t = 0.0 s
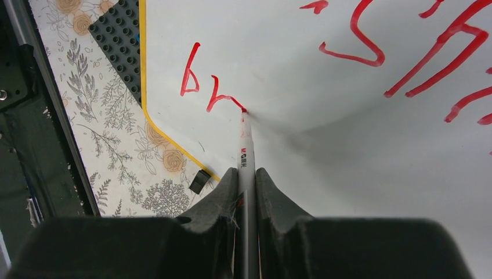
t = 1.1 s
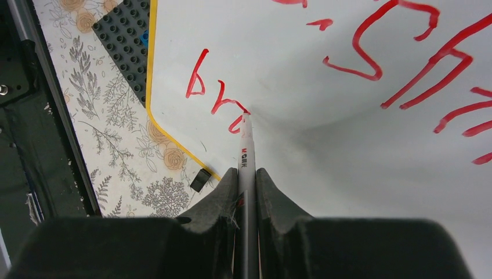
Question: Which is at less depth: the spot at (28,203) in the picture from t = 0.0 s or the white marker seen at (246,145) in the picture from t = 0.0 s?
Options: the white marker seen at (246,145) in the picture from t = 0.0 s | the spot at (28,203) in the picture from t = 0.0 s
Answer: the white marker seen at (246,145) in the picture from t = 0.0 s

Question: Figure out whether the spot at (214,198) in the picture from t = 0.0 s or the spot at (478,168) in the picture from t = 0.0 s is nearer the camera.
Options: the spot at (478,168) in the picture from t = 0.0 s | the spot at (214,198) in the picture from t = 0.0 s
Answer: the spot at (214,198) in the picture from t = 0.0 s

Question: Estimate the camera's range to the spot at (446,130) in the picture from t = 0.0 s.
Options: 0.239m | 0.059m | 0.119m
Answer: 0.119m

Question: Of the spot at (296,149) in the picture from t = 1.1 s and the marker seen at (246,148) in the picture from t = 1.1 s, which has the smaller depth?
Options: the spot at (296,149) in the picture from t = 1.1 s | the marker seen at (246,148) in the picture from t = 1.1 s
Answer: the marker seen at (246,148) in the picture from t = 1.1 s

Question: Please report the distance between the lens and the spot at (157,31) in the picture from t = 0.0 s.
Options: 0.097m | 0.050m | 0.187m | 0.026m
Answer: 0.187m

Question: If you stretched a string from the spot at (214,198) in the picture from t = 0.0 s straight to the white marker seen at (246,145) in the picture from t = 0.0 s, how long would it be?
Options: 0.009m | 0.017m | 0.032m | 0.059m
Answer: 0.059m

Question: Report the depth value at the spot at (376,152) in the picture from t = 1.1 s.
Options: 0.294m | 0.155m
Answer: 0.155m

